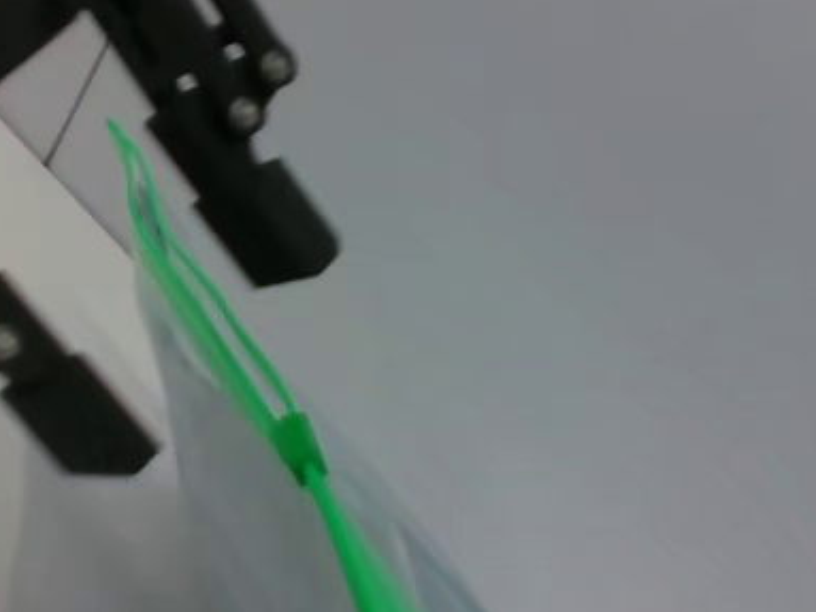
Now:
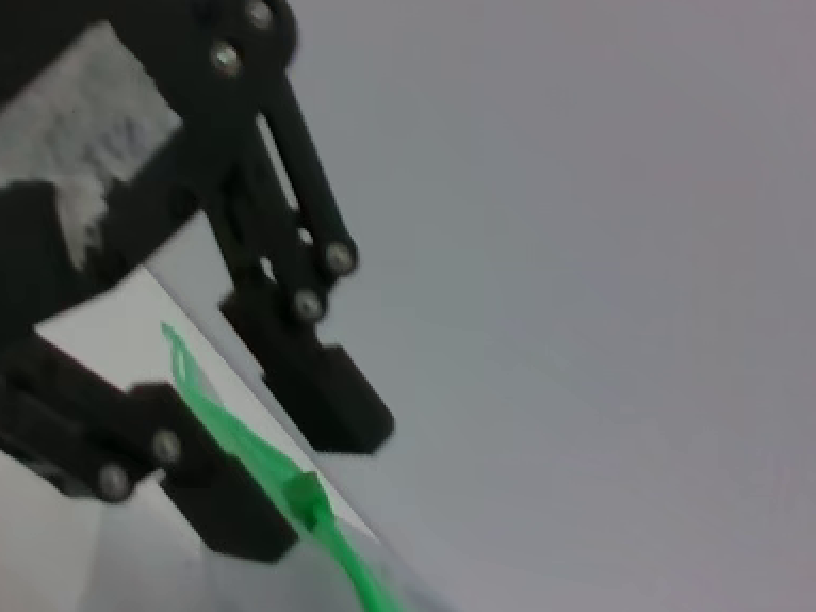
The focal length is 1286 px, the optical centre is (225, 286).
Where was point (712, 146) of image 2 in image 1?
[627, 21]
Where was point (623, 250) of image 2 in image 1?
[544, 132]
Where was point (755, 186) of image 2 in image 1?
[669, 59]
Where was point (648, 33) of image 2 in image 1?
out of view
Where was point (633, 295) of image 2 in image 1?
[556, 176]
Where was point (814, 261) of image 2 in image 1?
[728, 129]
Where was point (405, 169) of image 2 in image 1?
[330, 66]
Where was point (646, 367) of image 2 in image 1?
[570, 247]
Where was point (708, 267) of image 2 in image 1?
[626, 143]
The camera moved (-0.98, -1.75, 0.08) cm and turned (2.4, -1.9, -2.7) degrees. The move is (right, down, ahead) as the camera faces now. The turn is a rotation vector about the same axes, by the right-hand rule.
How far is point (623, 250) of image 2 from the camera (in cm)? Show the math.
In image 1: (544, 132)
Lens distortion: small
With the camera's turn undone = (544, 132) rotated by (-2.4, 1.9, 2.7) degrees = (594, 202)
Parallax in y = 202 − 250 = -48 px
Pixels from centre = 202 − 286 = -84 px
Depth = (focal length × move down − pixels from centre × move ahead) ÷ parallax = (1286 × (-1.75) − (-84) × 0.08) ÷ (-48) = (-2250.5 − (-6.72)) ÷ (-48) = -2243.78 ÷ (-48) = 46.7 cm
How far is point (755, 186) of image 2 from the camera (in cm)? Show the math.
In image 1: (669, 59)
Lens distortion: small
With the camera's turn undone = (669, 59) rotated by (-2.4, 1.9, 2.7) degrees = (723, 134)
Parallax in y = 134 − 186 = -52 px
Pixels from centre = 134 − 286 = -152 px
Depth = (focal length × move down − pixels from centre × move ahead) ÷ parallax = (1286 × (-1.75) − (-152) × 0.08) ÷ (-52) = (-2250.5 − (-12.16)) ÷ (-52) = -2238.34 ÷ (-52) = 43.0 cm
